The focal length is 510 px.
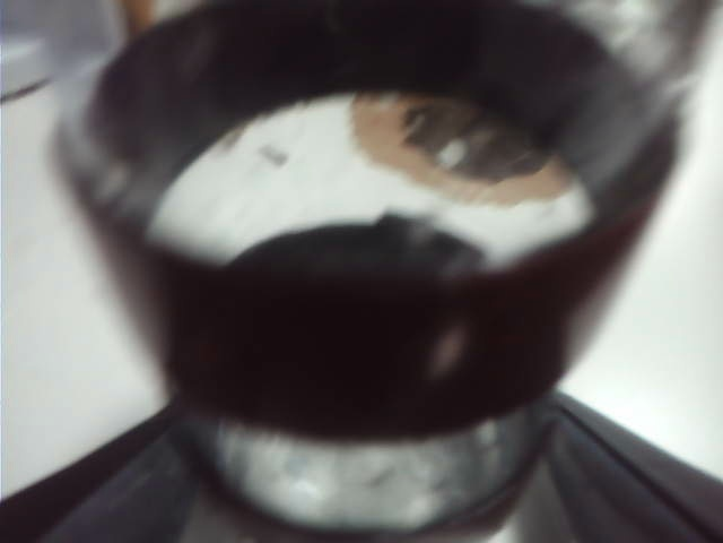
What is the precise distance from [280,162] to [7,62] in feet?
0.448

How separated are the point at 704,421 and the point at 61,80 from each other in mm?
285

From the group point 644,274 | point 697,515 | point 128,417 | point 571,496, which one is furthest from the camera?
point 644,274

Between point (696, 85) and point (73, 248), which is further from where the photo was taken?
point (696, 85)

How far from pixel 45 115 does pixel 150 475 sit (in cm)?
20.6

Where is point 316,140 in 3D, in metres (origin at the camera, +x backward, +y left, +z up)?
(-0.205, 0.022, 0.053)

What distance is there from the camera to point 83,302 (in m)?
0.158

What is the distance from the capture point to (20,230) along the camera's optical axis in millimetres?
180

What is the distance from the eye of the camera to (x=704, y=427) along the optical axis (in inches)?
5.14

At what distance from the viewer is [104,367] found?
0.468 ft

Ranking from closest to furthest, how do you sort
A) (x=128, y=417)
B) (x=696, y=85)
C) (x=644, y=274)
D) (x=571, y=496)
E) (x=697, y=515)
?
(x=697, y=515) → (x=571, y=496) → (x=128, y=417) → (x=644, y=274) → (x=696, y=85)

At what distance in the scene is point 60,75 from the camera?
241 mm

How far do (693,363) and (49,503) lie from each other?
150mm

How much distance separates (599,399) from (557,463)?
49 millimetres

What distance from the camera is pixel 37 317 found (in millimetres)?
155

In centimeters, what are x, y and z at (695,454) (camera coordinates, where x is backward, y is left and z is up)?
(-12.6, -8.0, -4.5)

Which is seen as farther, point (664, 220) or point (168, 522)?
point (664, 220)

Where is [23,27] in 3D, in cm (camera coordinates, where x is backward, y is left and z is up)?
(-22.9, 15.6, 11.0)

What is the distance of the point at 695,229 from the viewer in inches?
6.87

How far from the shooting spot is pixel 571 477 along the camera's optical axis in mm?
90

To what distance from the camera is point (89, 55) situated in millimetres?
245

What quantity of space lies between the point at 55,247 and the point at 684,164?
0.229 m
